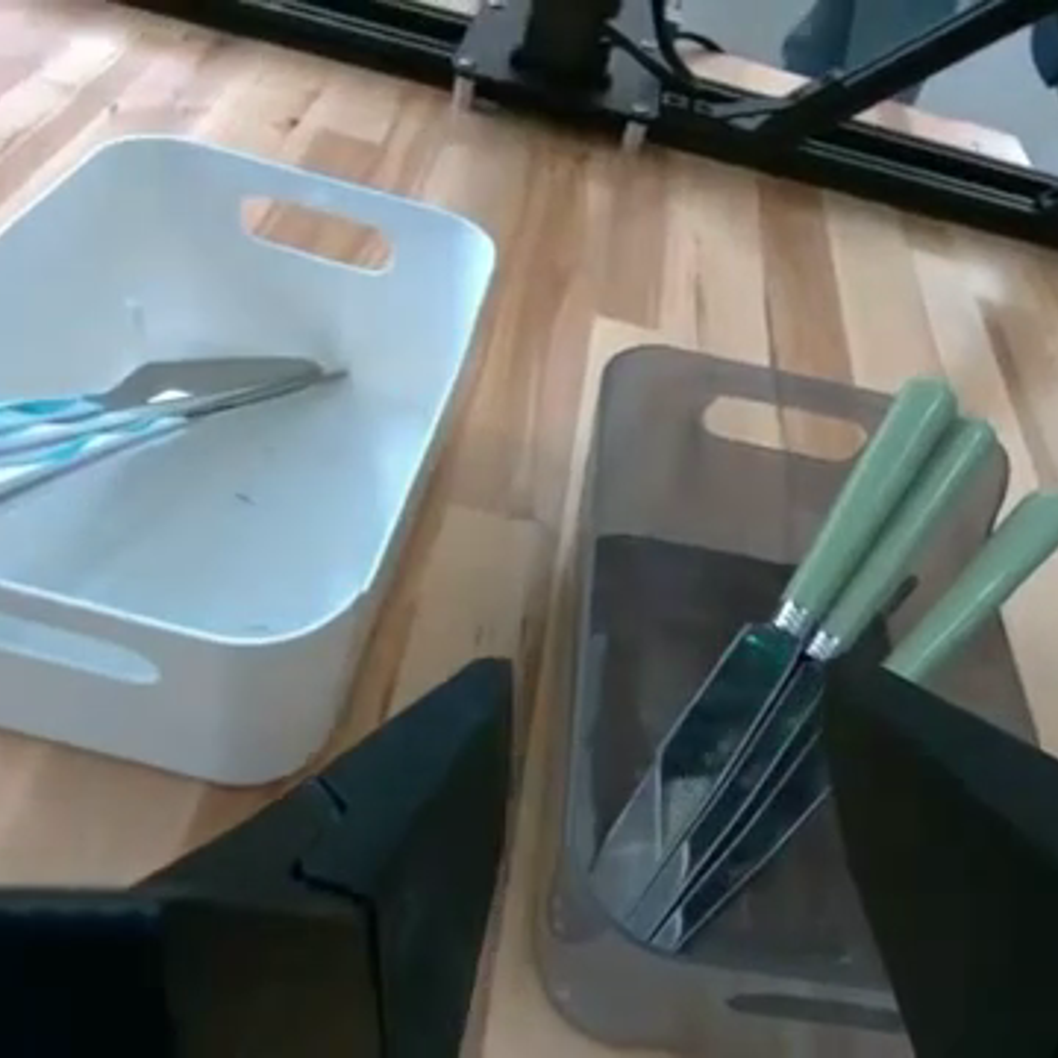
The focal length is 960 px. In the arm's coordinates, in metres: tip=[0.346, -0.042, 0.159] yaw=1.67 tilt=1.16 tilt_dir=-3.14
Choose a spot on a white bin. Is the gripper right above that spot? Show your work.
White bin: at (127, 621)
Where the gripper would land: below the image
Gap right in the image: about -0.093 m
Gap up in the image: about 0.067 m
Image right, in the arm's axes = (cos(yaw), sin(yaw)) = (cos(1.67), sin(1.67)) = (-0.099, 0.995)
Image up, in the arm's axes = (-sin(yaw), cos(yaw)) = (-0.995, -0.099)
Move = gap right * image right + gap up * image up = -0.093 * (-0.099, 0.995) + 0.067 * (-0.995, -0.099) = (-0.057, -0.099) m
Target = tip + move = (0.346, -0.042) + (-0.057, -0.099) = (0.289, -0.141) m
Distance to move = sqrt((-0.057)^2 + (-0.099)^2) = 0.114 m
Lined up (within 0.02 m)? 0.114 >= 0.02, so no
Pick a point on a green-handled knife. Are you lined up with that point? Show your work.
Green-handled knife: at (721, 718)
Where the gripper would land: below the image
Gap right in the image: about 0.052 m
Gap up in the image: about 0.090 m
Image right, in the arm's axes = (cos(yaw), sin(yaw)) = (cos(1.67), sin(1.67)) = (-0.099, 0.995)
Image up, in the arm's axes = (-sin(yaw), cos(yaw)) = (-0.995, -0.099)
Move = gap right * image right + gap up * image up = 0.052 * (-0.099, 0.995) + 0.090 * (-0.995, -0.099) = (-0.095, 0.043) m
Target = tip + move = (0.346, -0.042) + (-0.095, 0.043) = (0.251, 0.001) m
Distance to move = sqrt((-0.095)^2 + 0.043^2) = 0.104 m
Lined up (within 0.02 m)? 0.104 >= 0.02, so no
